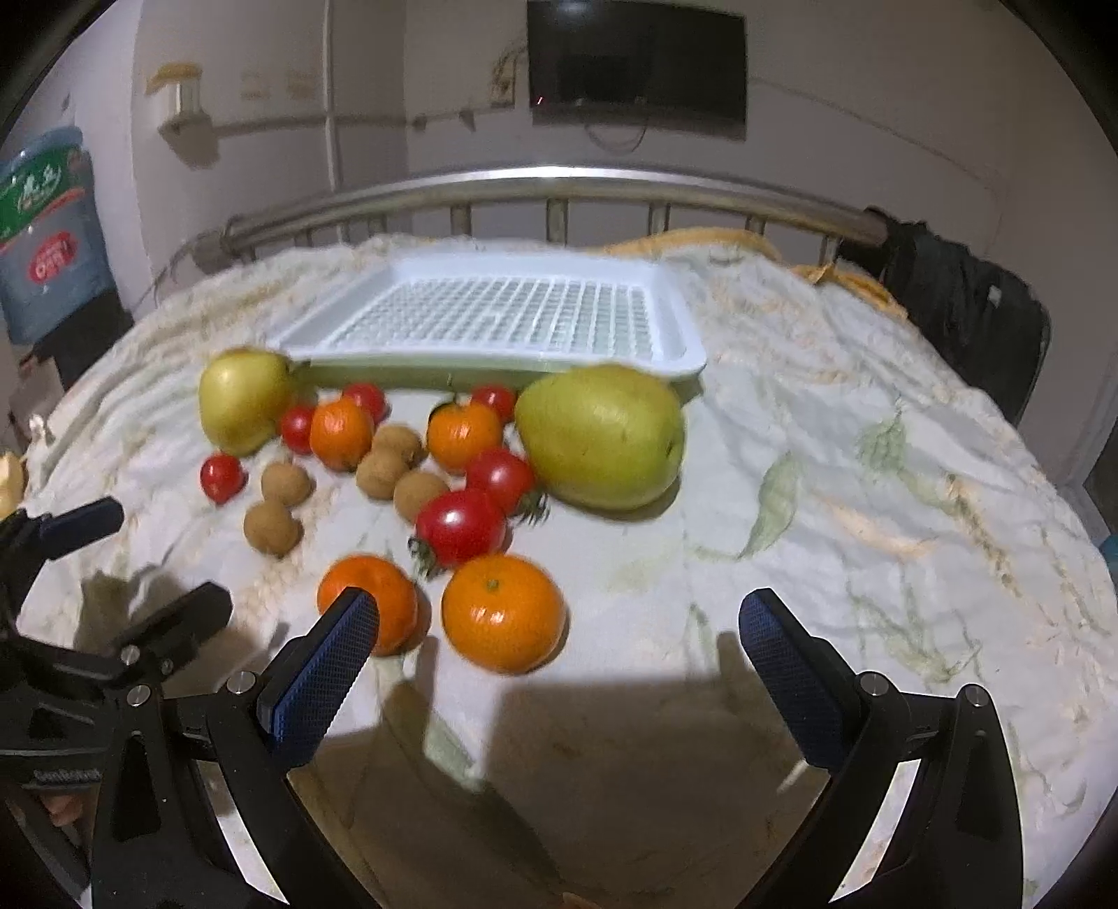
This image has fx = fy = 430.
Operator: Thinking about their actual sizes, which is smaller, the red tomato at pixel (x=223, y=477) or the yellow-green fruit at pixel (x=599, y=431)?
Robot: The red tomato.
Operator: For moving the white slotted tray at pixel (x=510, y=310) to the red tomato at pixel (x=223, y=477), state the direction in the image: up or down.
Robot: Down.
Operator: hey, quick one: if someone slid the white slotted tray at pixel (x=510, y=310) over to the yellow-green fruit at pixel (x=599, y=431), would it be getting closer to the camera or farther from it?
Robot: Closer.
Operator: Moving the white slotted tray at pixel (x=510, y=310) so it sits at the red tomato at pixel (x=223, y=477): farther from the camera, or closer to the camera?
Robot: Closer.
